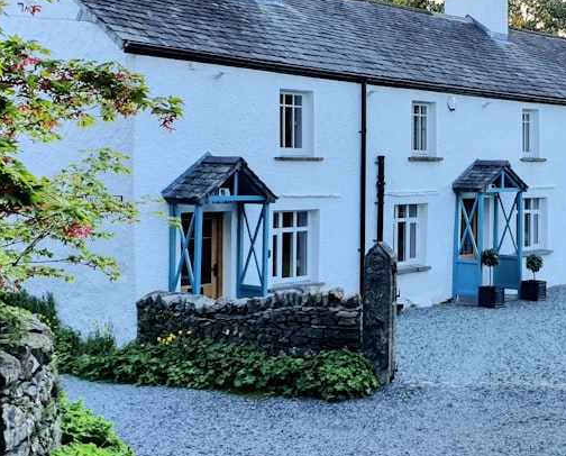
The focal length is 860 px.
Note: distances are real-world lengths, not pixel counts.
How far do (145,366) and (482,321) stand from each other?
7.86 metres

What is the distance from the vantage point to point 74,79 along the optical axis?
18.3ft

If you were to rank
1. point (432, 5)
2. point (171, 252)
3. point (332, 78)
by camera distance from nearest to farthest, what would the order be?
point (171, 252) → point (332, 78) → point (432, 5)

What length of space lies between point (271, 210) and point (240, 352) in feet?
15.4

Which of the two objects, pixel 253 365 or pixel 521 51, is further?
pixel 521 51

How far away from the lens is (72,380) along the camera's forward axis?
13.1 meters

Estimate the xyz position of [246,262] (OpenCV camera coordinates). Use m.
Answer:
(-0.64, 0.61, 15.72)

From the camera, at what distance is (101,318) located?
14904mm

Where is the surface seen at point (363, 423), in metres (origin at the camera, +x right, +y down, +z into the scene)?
(0.93, 2.23, 9.92)

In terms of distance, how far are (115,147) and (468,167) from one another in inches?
382

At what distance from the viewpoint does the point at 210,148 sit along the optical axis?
15.5 metres

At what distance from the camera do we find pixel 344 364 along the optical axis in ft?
37.6

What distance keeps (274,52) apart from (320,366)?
7.34 m

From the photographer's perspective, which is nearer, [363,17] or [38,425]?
[38,425]

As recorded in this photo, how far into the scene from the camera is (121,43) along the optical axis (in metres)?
14.1

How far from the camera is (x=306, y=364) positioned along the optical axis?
11566mm

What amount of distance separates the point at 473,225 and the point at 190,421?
12724 millimetres

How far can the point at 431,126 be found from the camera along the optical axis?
65.2ft

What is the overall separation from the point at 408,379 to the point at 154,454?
176 inches

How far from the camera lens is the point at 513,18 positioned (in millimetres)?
39942

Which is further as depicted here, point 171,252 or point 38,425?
point 171,252

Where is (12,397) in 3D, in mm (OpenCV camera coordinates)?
(-1879, 1178, 6366)

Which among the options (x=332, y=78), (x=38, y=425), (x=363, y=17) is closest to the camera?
(x=38, y=425)
